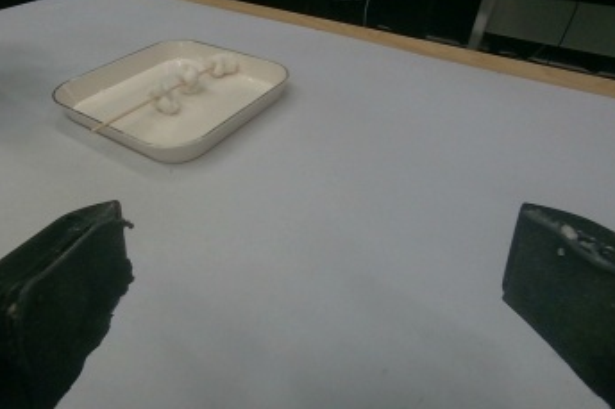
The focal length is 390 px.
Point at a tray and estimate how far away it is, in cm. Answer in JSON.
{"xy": [165, 149], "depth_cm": 24.8}
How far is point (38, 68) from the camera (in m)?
0.381
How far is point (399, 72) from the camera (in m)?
0.369
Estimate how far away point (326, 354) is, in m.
0.163
